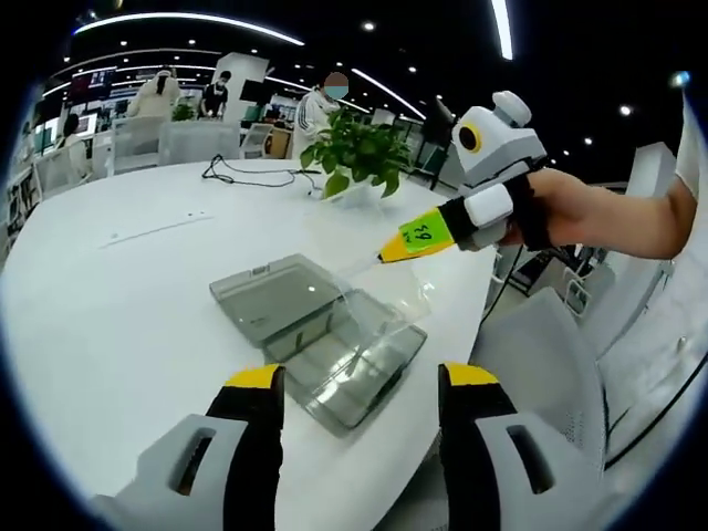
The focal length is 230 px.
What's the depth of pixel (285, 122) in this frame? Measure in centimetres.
417.0

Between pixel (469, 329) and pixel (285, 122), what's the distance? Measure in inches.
206.5

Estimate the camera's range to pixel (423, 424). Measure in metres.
0.208

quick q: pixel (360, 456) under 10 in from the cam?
yes

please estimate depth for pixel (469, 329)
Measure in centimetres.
38.0

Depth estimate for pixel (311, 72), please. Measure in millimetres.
3827

